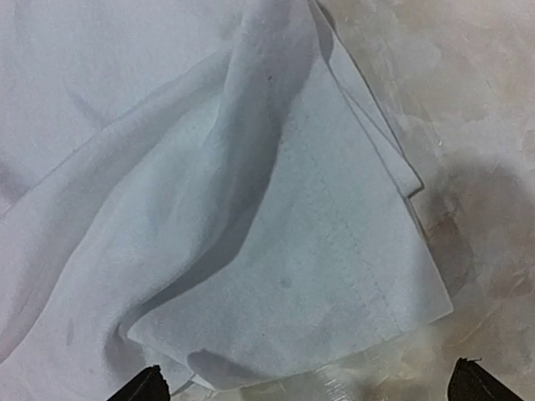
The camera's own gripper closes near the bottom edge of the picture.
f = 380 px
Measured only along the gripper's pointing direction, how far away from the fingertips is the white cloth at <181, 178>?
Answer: 2.1 in
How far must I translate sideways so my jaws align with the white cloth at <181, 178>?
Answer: left: 1.7 in
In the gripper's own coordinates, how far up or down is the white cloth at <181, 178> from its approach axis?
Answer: up: 1.5 in
